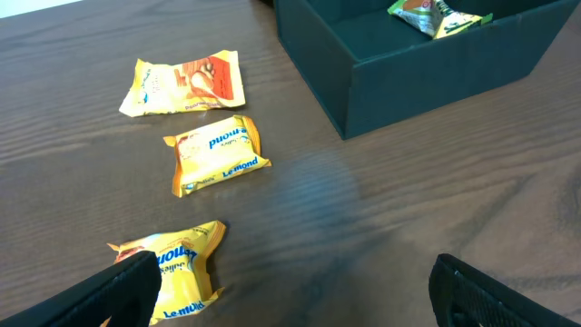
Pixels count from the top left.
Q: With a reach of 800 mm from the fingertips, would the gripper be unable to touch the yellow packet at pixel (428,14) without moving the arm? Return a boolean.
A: false
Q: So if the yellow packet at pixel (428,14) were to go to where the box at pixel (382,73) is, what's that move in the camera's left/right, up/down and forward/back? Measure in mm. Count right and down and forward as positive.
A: (-89, 103, -118)
